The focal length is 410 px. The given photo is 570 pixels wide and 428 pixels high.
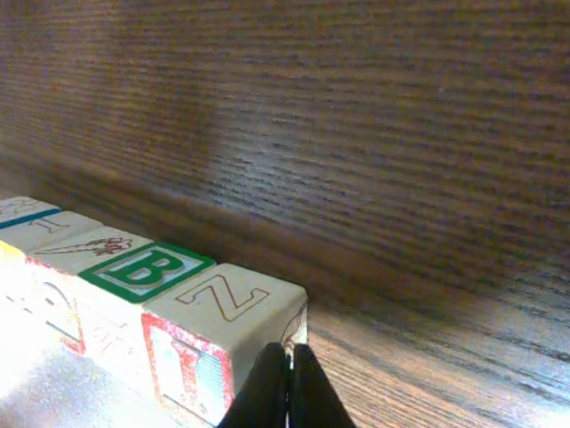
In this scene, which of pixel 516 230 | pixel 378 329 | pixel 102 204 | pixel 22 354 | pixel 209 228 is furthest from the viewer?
pixel 22 354

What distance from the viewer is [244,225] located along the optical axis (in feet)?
0.38

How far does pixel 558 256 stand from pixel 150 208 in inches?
4.51

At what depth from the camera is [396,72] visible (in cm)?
7.9

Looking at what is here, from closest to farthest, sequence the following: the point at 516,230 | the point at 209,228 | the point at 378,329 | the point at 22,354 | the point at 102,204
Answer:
the point at 516,230 < the point at 378,329 < the point at 209,228 < the point at 102,204 < the point at 22,354

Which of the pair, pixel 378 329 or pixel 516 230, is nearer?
pixel 516 230

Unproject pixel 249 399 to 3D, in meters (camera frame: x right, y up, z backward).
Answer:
(-0.006, -0.030, -0.066)

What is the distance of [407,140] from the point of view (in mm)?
82

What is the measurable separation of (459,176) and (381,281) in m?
0.03

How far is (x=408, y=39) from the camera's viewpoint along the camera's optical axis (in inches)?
3.00

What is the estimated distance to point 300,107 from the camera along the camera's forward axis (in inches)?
3.69

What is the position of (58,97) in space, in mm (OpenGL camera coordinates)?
(-84, 43, -150)

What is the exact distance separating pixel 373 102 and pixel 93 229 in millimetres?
114

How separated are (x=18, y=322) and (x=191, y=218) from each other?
0.628 ft

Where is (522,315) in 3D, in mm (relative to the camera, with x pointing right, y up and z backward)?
(46, -20, -79)

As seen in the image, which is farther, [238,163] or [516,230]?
[238,163]

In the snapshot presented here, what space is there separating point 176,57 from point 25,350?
0.767ft

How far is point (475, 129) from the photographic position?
7.4 centimetres

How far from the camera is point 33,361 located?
25.2 cm

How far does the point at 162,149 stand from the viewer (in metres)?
0.12

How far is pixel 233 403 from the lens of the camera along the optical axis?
0.07m

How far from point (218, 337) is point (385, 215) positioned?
0.148 ft

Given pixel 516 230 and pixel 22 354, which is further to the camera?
pixel 22 354
